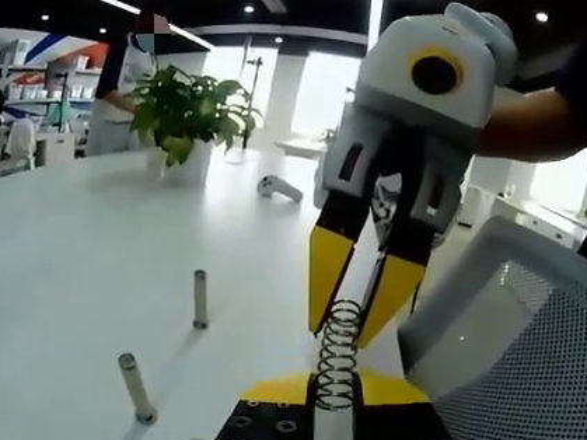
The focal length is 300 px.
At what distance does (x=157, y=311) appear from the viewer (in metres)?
0.271

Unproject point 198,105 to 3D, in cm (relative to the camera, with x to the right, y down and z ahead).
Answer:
(-25.1, -29.0, 69.5)

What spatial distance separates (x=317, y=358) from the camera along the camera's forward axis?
0.799 feet

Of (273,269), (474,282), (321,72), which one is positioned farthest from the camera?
(321,72)

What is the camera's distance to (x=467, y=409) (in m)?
0.171

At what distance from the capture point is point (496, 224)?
0.242 meters

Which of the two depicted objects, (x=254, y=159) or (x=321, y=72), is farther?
(x=321, y=72)

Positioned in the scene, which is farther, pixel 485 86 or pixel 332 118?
pixel 332 118

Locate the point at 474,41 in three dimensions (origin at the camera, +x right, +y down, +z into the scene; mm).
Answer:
(81, -88, 103)

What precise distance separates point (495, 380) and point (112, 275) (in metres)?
0.411

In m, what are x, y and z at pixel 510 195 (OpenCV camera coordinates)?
(3.297, -0.426, 3.659)

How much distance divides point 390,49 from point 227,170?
1011mm

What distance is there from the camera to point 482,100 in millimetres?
118

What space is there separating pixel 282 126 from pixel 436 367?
494.2cm

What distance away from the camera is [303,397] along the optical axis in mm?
85

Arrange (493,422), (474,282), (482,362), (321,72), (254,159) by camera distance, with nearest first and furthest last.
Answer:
(493,422), (482,362), (474,282), (254,159), (321,72)

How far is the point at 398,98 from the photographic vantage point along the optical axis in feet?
0.458

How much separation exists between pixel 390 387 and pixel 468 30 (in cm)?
17.0

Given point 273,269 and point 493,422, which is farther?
point 273,269

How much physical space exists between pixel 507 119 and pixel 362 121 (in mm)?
222

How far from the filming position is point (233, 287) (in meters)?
0.341

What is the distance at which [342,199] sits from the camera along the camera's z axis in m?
0.144

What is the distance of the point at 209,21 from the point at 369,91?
5.838m
